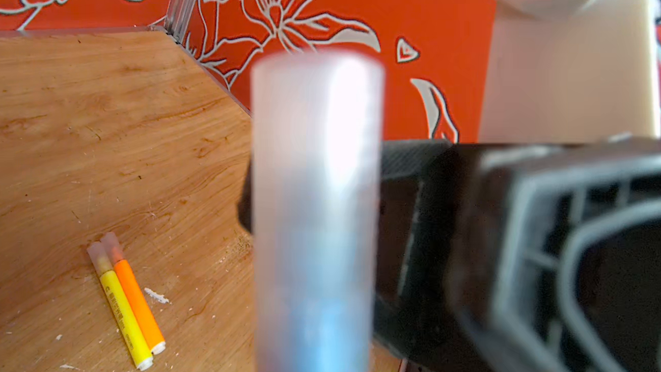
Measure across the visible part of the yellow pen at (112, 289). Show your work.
Real size: about 13.5 cm
Edge pixels: (92, 243), (147, 368)
Apparent size = sqrt((147 - 92)^2 + (368 - 243)^2) = 137 px
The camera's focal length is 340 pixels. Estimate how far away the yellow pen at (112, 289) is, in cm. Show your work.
Depth = focal length * real size / apparent size = 340 * 13.5 / 137 = 33.5 cm
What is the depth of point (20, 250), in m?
0.333
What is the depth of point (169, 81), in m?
0.618
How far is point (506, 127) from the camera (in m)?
0.116
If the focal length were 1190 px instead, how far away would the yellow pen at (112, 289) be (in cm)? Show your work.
Depth = focal length * real size / apparent size = 1190 * 13.5 / 137 = 117.3 cm
